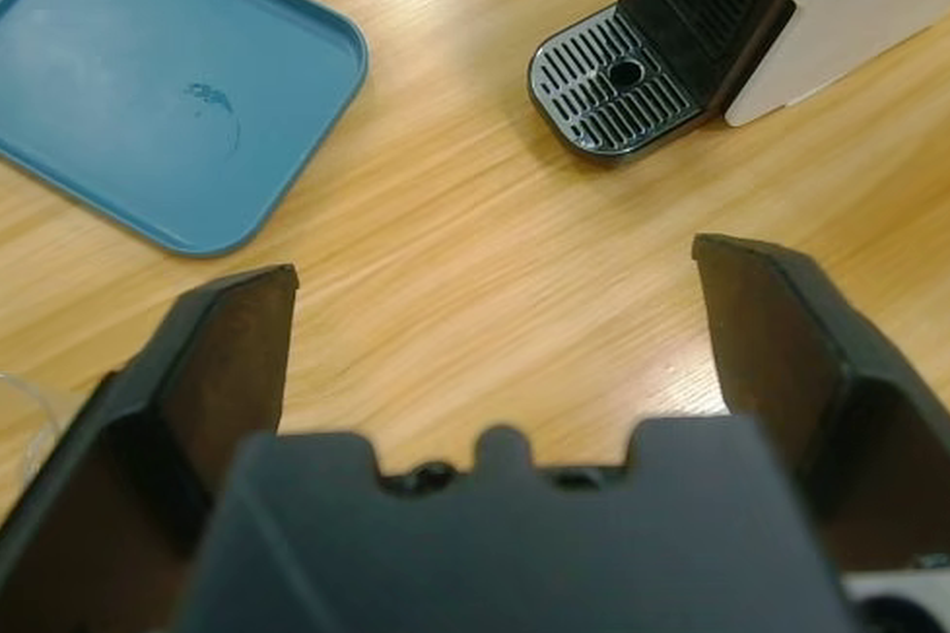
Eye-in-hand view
- Suppose the robot's fingers can barely span the blue tray at column 148, row 74. Would they span the black drip grille at column 605, row 90?
A) no
B) yes
- B) yes
- In the sentence 'the black drip grille at column 605, row 90 is ___ than the blue tray at column 148, row 74', which word makes the sentence true, smaller or bigger?
A) bigger
B) smaller
- B) smaller
